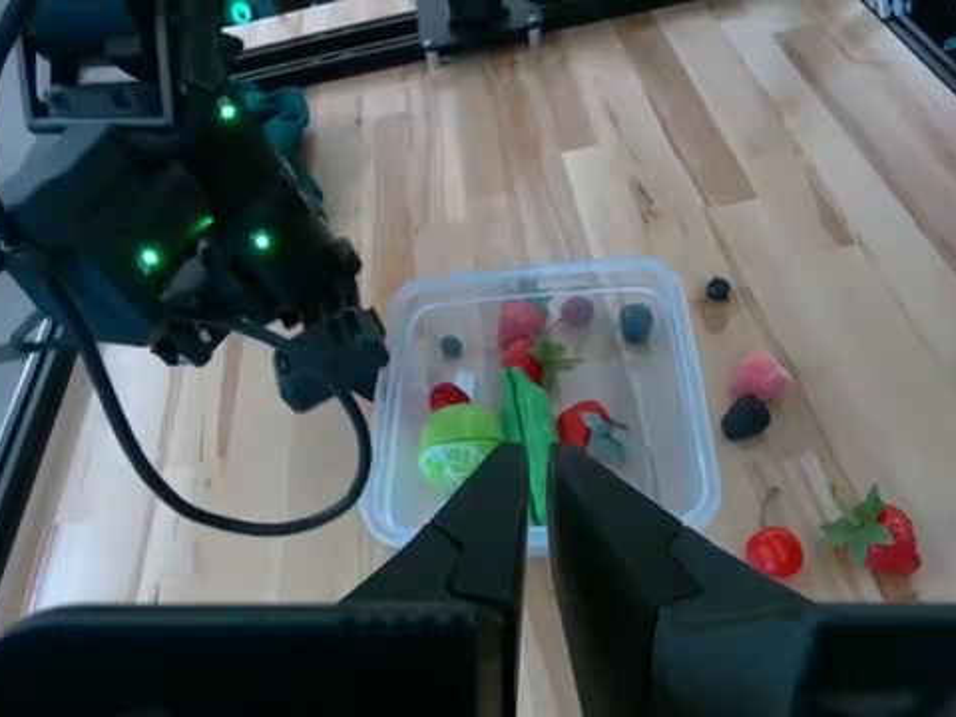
Tell me how to nudge the arm so it's aiming right at the red toy strawberry near column 873, row 530. Tell me briefly.
Answer:
Translate 18.0 cm to the right and 12.9 cm down.
Which direction and how far sideways to align the fingertips with the small dark berry near column 745, row 421? Tell me briefly.
Answer:
Should be 13.7 cm to the right.
